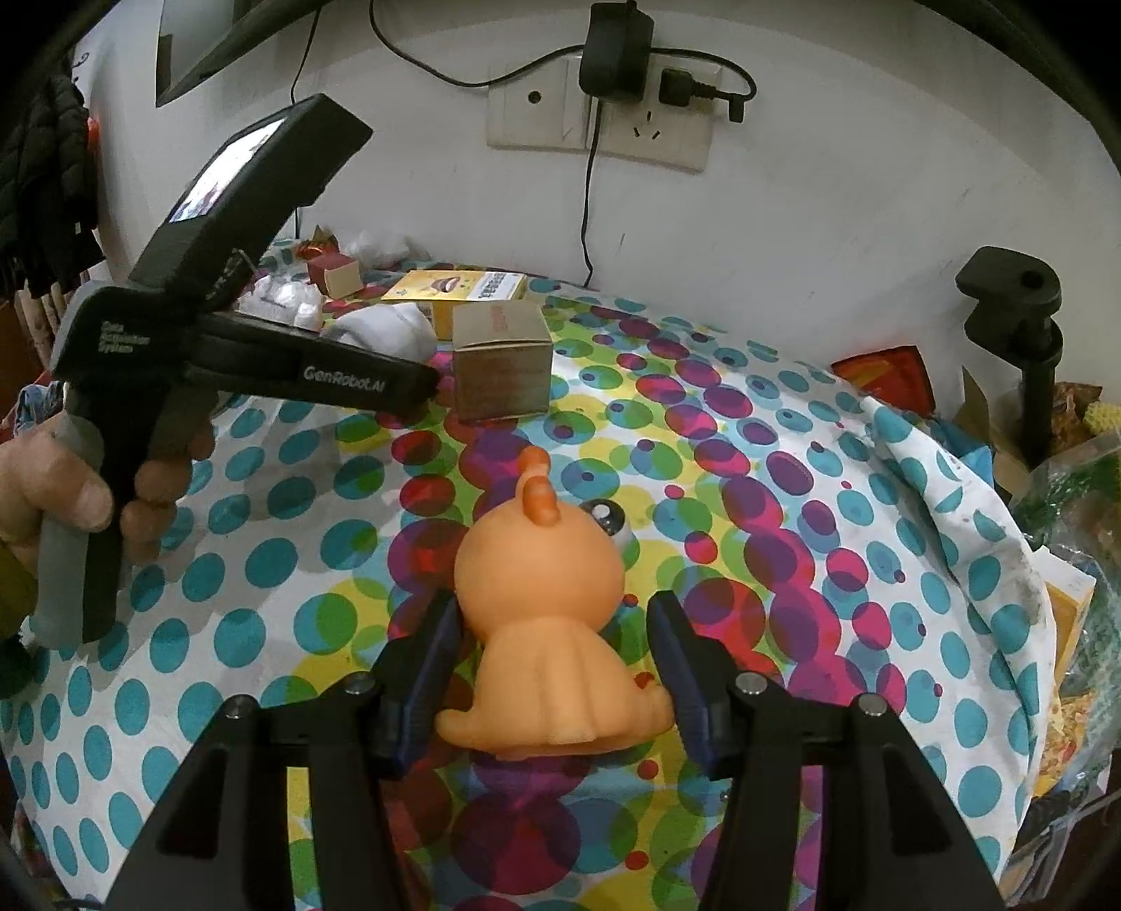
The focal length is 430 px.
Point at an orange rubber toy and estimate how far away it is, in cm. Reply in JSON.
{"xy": [539, 570], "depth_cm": 9.1}
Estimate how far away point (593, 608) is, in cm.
9.4
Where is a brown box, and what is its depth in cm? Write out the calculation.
Position in the image: (499, 343)
Edges: (453, 362), (552, 358)
Size in the image = sqrt((552 - 453)^2 + (362 - 358)^2) = 99 px
Actual size ≈ 4.3 cm
Distance from the camera = focal length * actual size / size in the image = 430 * 4.3 / 99 = 18.7 cm
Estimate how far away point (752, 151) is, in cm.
19.5
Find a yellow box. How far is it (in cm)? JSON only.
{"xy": [438, 292], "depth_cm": 24.1}
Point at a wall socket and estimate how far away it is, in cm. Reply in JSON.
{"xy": [648, 131], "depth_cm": 21.1}
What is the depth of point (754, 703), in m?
0.067
